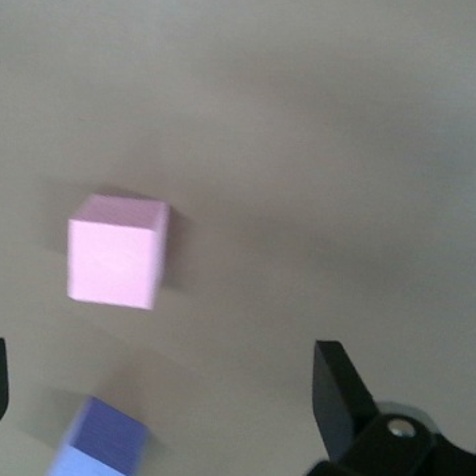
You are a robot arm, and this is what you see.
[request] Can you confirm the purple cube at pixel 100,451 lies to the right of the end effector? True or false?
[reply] false
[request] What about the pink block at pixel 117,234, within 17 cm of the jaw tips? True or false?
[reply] false
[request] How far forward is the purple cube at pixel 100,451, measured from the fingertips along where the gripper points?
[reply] 0.256 m
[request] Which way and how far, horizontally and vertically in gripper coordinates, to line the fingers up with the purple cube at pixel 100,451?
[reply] 0.068 m left and 0.195 m down
